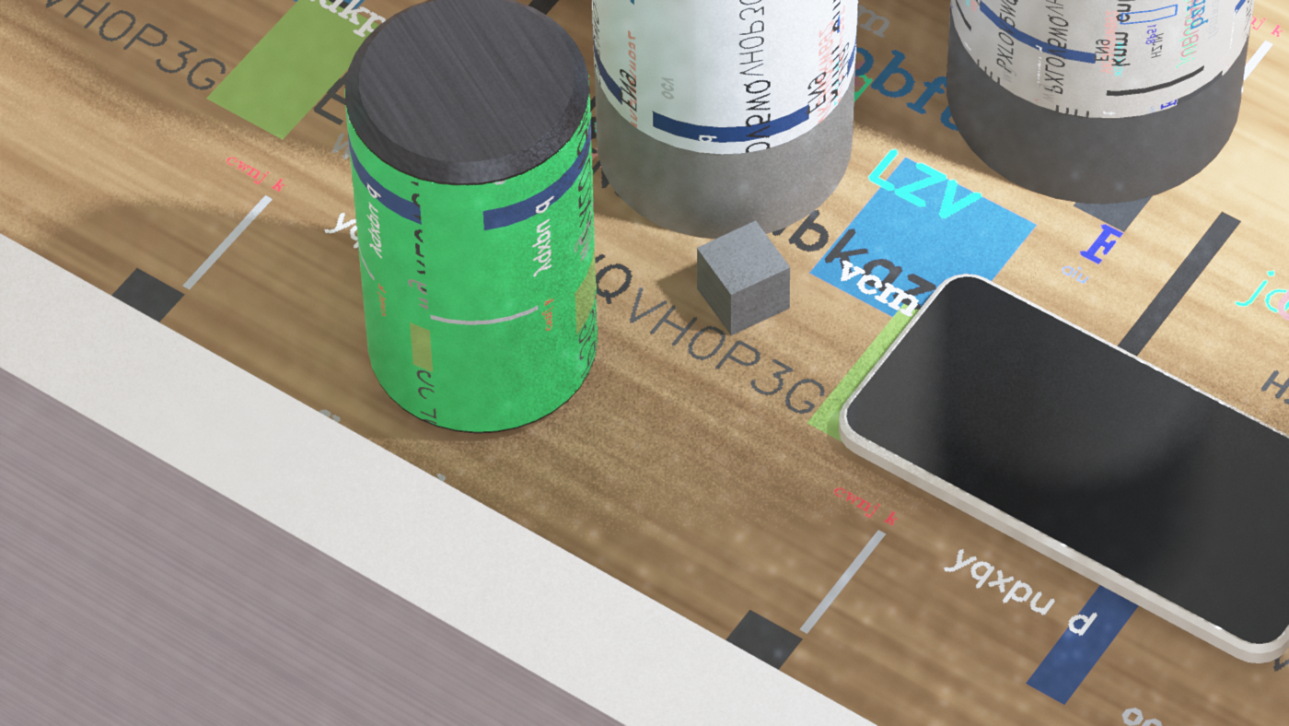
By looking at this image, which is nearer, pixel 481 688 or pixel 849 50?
pixel 481 688

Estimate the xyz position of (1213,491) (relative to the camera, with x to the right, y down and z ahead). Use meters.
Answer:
(0.159, 0.036, 1.447)

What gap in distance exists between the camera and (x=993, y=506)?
144.5 centimetres

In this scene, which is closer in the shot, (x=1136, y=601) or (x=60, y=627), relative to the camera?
(x=60, y=627)

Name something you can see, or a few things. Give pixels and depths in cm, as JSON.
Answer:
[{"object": "block", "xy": [743, 277], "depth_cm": 147.9}, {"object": "can", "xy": [474, 212], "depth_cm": 138.5}]

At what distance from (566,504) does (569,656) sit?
709mm

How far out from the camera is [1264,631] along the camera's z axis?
141.9cm

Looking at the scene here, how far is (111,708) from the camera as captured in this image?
0.846 metres

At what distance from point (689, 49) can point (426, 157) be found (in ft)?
0.341

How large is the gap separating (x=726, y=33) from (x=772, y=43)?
15mm

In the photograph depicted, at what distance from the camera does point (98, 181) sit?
1528 mm

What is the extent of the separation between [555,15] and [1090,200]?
6.86 inches

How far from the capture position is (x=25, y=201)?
152.4 centimetres

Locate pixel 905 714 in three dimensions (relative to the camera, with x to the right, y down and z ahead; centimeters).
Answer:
(7.1, 9.6, 141.4)

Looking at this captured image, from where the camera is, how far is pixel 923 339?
147.9 cm

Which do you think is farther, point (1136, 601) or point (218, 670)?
point (1136, 601)

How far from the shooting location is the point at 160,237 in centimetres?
151.5

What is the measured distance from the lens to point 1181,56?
1471 mm
